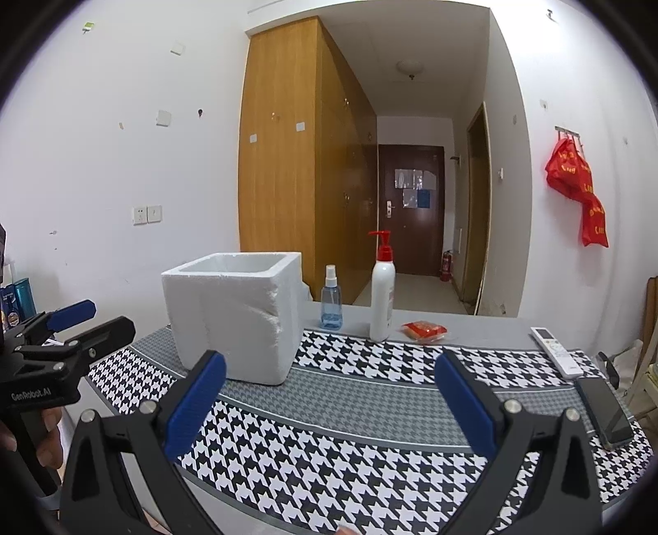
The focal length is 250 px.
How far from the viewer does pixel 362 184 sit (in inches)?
108.49

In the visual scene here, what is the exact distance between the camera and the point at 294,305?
1.318 ft

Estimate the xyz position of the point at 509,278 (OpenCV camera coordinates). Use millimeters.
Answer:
(1151, -9, 1310)

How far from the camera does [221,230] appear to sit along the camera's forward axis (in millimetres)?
1533

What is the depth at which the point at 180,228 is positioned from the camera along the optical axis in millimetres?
1213

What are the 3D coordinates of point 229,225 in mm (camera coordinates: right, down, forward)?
(-684, -373, 1604)

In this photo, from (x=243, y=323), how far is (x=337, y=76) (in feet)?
7.158

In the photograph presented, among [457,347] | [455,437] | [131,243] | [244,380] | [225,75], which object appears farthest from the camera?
[225,75]

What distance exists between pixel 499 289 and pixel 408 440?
1.702 m

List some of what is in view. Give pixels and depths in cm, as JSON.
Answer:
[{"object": "worktop", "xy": [473, 325], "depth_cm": 49.3}, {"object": "houndstooth cloth", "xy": [350, 461], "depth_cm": 20.8}]

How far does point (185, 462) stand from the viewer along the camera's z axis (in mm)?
182

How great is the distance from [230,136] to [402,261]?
3.131 metres

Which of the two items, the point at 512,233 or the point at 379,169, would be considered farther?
the point at 379,169

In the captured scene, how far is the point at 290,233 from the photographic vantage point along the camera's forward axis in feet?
5.232

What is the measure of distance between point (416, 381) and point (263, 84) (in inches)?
77.25

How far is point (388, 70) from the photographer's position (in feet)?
6.421

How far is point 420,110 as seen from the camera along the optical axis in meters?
2.947

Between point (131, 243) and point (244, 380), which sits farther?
point (131, 243)
